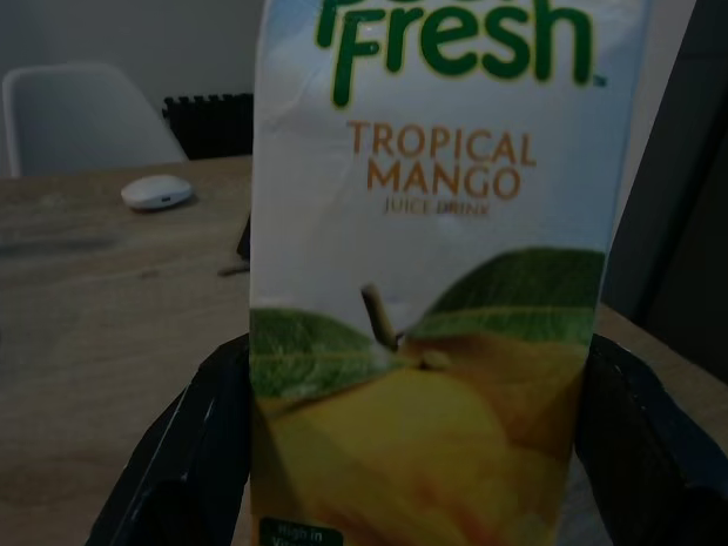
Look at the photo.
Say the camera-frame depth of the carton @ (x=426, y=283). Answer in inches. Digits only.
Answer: 3.0
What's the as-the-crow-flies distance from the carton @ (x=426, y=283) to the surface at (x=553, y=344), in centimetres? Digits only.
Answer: 2.3
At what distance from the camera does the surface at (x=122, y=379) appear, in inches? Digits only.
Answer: 11.3
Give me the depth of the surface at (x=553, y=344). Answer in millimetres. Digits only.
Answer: 78
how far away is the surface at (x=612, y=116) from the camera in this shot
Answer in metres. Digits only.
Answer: 0.072
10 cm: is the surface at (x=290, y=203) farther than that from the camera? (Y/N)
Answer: N
